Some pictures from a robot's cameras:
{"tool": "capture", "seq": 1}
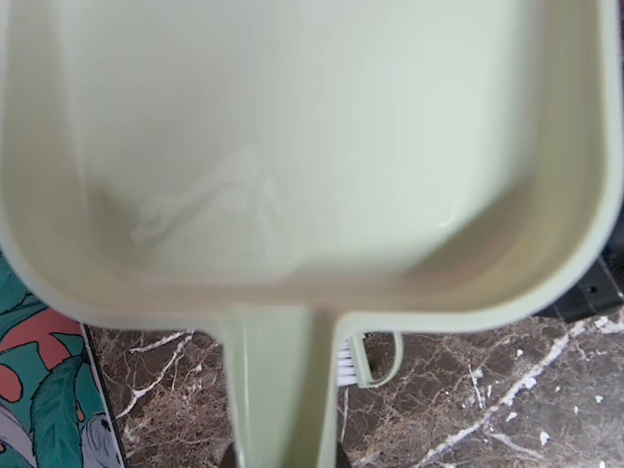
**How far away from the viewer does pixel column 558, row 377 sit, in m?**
0.307m

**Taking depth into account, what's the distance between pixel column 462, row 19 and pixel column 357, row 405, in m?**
0.327m

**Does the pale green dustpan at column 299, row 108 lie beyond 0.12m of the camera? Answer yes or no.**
no

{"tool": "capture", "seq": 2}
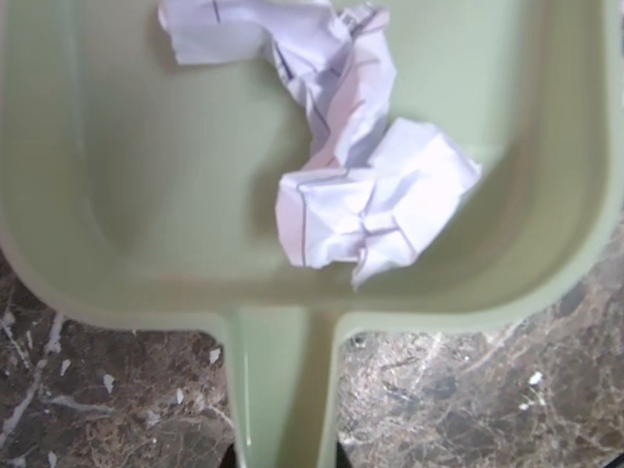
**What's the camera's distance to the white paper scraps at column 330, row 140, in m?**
0.095m

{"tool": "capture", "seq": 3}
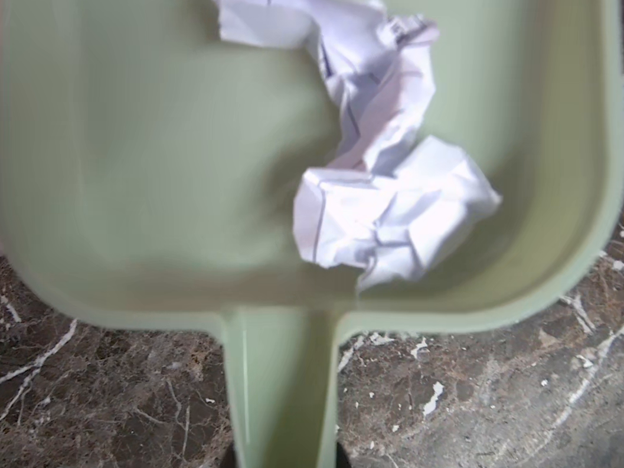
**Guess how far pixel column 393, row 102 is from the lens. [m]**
0.094m

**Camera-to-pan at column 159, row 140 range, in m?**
0.103m

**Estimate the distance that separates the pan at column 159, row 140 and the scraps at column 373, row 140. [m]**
0.055m

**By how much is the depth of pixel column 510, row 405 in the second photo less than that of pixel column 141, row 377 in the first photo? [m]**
0.282m

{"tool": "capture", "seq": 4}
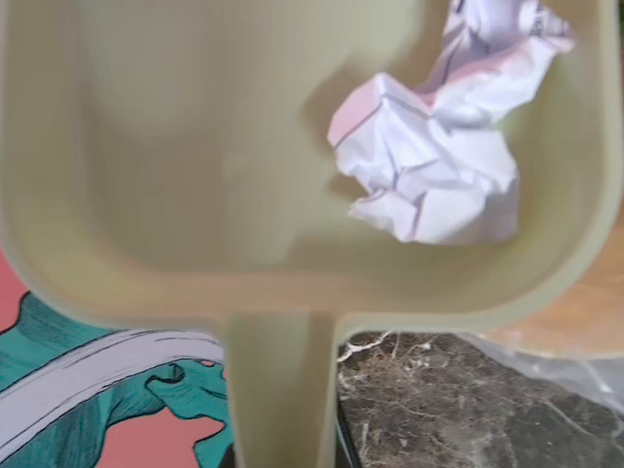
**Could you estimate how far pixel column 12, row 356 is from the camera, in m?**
0.309m

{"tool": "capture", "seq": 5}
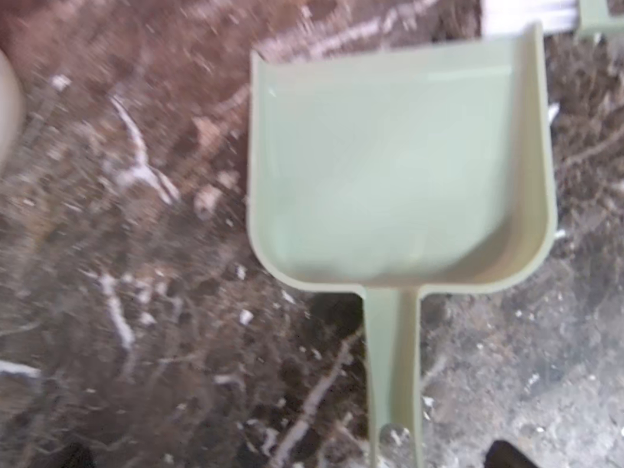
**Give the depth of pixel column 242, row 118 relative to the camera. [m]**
0.207m

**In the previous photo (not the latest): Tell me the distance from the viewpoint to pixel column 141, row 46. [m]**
0.099m

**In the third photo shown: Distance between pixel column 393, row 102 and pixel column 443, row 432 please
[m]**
0.354m

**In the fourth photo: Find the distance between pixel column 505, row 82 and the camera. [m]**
0.090m

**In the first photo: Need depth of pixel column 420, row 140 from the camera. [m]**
0.084m

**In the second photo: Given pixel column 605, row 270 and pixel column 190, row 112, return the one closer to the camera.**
pixel column 190, row 112

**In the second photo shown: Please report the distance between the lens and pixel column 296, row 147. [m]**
0.104m

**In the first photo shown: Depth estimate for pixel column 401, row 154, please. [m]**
0.084m

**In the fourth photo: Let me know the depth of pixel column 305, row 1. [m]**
0.097m

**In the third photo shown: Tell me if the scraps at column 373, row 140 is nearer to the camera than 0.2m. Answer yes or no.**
yes

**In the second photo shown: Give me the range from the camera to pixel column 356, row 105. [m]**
0.092m

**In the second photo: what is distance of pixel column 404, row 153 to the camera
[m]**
0.094m

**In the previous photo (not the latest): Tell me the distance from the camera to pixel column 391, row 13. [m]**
0.098m

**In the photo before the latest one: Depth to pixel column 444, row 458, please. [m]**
0.406m

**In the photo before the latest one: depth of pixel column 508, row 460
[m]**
0.369m

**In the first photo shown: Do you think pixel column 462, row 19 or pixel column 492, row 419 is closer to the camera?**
pixel column 462, row 19

